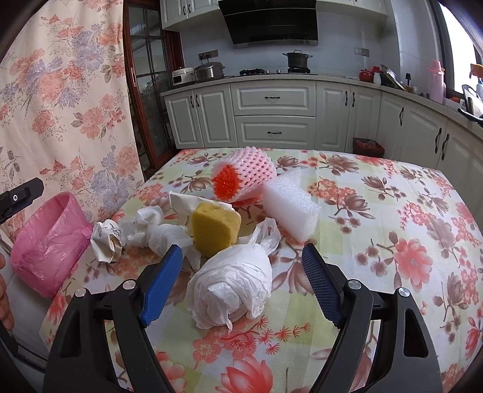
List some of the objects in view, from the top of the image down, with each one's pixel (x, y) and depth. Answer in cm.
1. black cooking pot: [296, 59], 129.2 cm
2. silver pot: [210, 71], 149.1 cm
3. white rice cooker: [184, 76], 164.5 cm
4. crumpled white paper: [184, 205], 23.1 cm
5. white foam block: [293, 209], 20.9 cm
6. yellow sponge: [215, 228], 18.3 cm
7. crumpled white paper: [135, 233], 23.0 cm
8. crumpled white paper: [161, 237], 20.3 cm
9. crumpled white paper: [105, 240], 19.8 cm
10. crumpled white paper: [236, 281], 12.5 cm

